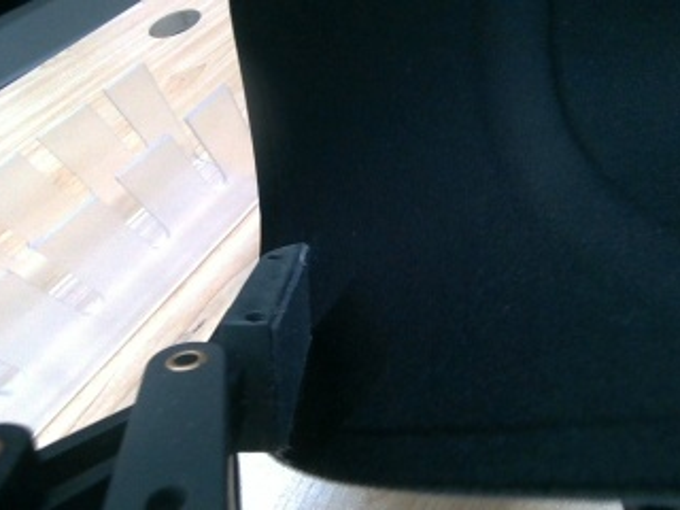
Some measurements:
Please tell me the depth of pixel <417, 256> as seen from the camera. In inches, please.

Somewhere near 4.7 in.

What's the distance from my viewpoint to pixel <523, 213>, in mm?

I'd say 91 mm.

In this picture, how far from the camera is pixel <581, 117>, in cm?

That's 11.8 cm.

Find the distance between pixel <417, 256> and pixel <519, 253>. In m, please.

Estimated: 0.028 m.

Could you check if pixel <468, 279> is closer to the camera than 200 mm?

yes

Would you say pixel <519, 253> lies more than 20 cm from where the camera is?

no

